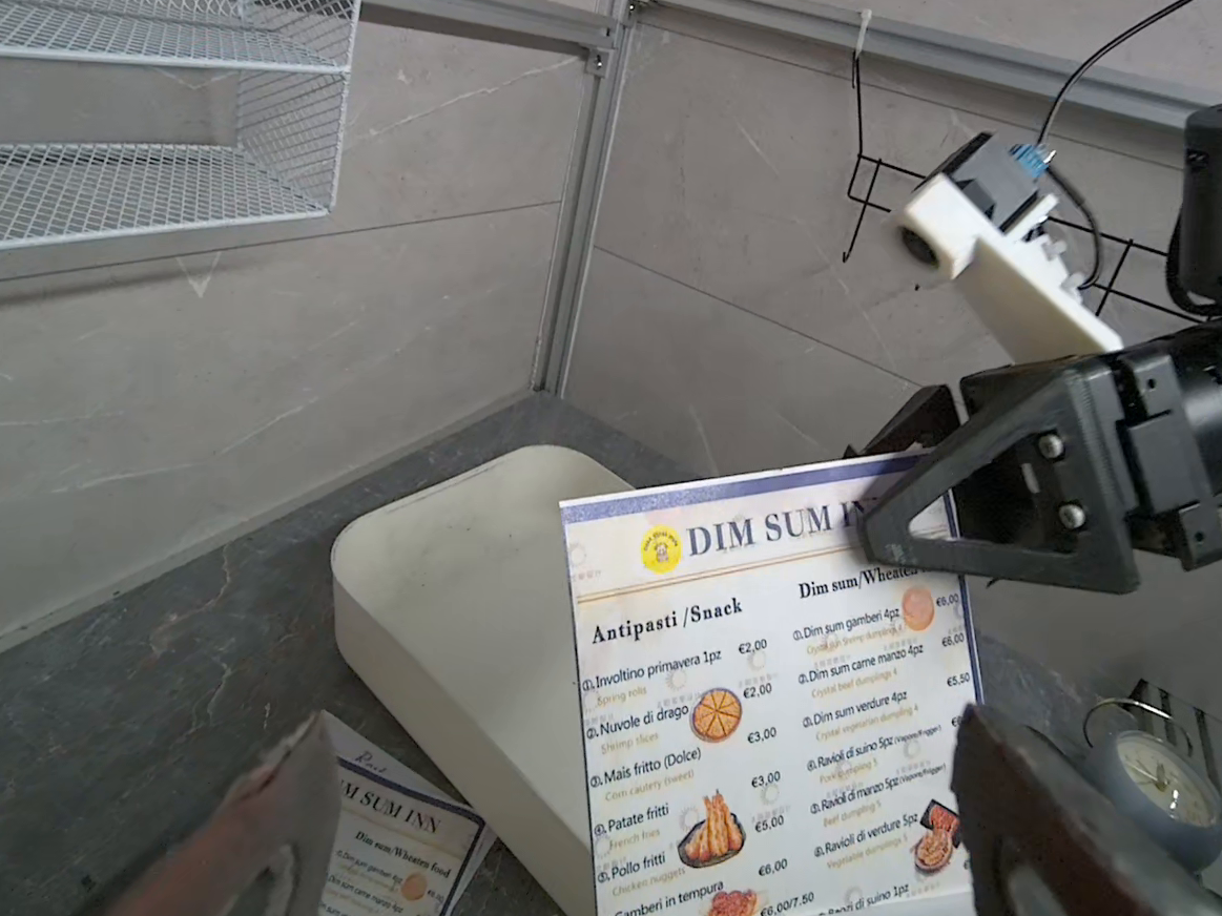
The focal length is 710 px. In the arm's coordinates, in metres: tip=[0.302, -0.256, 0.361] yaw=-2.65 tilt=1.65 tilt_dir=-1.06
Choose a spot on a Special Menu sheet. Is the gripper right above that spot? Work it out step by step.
Special Menu sheet: at (774, 665)
Going straight down, the gripper lands: below the image
Offset right in the image: about 0.056 m
Offset up in the image: about 0.105 m
Image right, in the arm's axes = (cos(yaw), sin(yaw)) = (cos(-2.65), sin(-2.65)) = (-0.882, -0.472)
Image up, in the arm's axes = (-sin(yaw), cos(yaw)) = (0.472, -0.882)
Move = offset right * image right + offset up * image up = 0.056 * (-0.882, -0.472) + 0.105 * (0.472, -0.882) = (0.000, -0.119) m
Goal = tip + move = (0.302, -0.256) + (0.000, -0.119) = (0.302, -0.375) m
Length of the move = sqrt(0.000^2 + (-0.119)^2) = 0.119 m
Lined up (within 0.02 m)? 0.119 >= 0.02, so no
